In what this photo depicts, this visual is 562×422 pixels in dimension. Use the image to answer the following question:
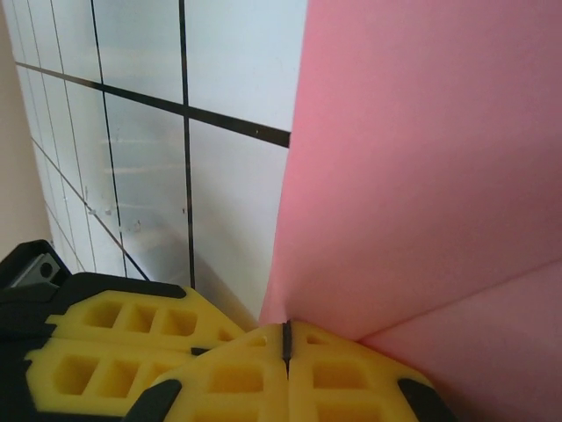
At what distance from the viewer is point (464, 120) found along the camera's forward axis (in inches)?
1.95

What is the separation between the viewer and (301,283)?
0.286 ft

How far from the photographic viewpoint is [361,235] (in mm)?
69

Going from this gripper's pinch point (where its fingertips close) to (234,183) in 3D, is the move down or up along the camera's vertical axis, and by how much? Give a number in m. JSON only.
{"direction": "up", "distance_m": 0.044}

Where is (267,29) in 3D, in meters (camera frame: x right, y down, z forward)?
(-0.003, -0.043, 0.081)

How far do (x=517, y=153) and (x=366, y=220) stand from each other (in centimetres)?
2.8

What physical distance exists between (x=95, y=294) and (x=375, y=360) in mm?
91

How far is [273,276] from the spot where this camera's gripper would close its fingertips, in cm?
1.8

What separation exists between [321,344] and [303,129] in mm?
48

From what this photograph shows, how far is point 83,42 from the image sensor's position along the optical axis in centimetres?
19.9

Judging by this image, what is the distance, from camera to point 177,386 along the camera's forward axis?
6.2 centimetres

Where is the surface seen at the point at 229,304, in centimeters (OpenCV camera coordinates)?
(-1.8, 3.3, 12.6)

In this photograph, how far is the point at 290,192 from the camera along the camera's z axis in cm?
8.4

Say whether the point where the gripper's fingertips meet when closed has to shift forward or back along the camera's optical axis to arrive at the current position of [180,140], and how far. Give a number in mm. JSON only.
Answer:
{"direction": "forward", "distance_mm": 35}

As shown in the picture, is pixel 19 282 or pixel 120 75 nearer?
pixel 19 282

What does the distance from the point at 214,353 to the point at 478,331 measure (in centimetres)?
5.1

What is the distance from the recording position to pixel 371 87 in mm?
61

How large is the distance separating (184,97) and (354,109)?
74 mm

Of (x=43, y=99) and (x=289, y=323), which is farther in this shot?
(x=43, y=99)

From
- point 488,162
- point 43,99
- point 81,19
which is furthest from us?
point 43,99

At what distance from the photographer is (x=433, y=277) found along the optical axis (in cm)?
6.0

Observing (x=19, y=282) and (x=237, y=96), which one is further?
(x=19, y=282)

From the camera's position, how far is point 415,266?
62 millimetres

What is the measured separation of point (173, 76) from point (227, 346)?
94mm

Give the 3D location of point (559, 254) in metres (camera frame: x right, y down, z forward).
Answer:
(0.038, 0.005, 0.046)

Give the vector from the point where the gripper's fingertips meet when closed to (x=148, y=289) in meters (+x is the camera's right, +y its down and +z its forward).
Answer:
(-0.047, -0.009, 0.025)

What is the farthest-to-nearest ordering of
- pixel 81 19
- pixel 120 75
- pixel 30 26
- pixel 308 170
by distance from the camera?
pixel 30 26 > pixel 81 19 > pixel 120 75 > pixel 308 170
